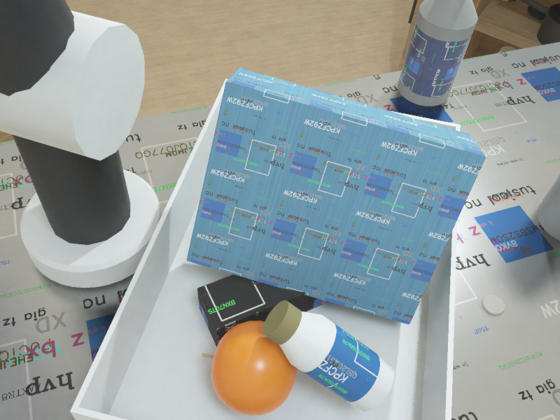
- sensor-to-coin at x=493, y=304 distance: 544 mm.
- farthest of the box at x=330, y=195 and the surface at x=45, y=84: The box at x=330, y=195.
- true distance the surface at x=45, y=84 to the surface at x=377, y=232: 272 mm.
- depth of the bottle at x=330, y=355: 404 mm.
